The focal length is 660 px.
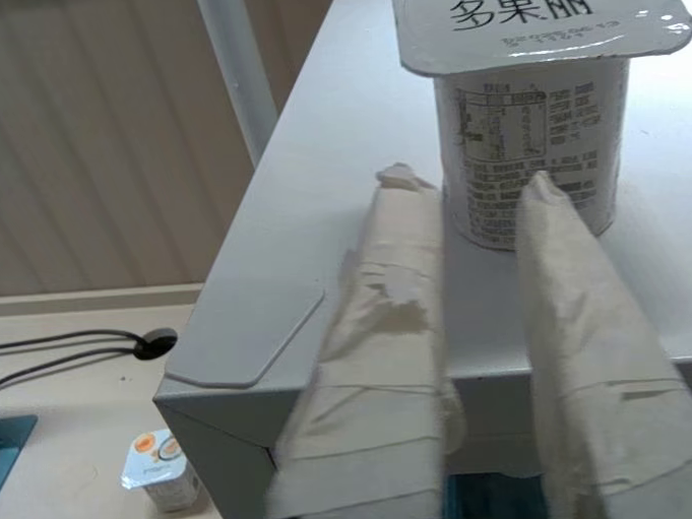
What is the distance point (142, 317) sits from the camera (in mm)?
966

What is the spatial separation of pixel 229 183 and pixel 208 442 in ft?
2.330

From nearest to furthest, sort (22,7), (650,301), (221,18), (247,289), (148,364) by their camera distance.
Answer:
(650,301) → (247,289) → (221,18) → (22,7) → (148,364)

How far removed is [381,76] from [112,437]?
2.140 feet

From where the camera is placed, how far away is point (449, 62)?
0.128m

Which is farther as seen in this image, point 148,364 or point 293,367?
point 148,364

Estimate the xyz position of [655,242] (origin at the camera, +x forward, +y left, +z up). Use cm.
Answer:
(16.1, -8.0, 0.4)

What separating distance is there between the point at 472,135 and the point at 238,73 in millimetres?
404

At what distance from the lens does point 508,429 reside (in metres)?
0.152

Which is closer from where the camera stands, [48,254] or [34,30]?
[34,30]

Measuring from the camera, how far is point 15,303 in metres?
1.028

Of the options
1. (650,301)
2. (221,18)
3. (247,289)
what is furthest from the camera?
(221,18)

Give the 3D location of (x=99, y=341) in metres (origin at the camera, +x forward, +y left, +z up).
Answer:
(0.942, 0.334, -0.112)

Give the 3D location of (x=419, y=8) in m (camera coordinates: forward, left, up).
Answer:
(0.151, -0.017, 0.058)

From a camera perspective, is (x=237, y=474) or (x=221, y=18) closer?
(x=237, y=474)

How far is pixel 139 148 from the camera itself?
837 millimetres

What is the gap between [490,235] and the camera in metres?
0.168

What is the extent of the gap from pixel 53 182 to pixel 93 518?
422 millimetres

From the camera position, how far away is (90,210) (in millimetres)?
910

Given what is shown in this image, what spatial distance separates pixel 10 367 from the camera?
3.089 feet

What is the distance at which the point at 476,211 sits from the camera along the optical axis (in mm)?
165

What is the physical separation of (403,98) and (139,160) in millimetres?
644

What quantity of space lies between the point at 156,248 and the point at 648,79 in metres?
0.801
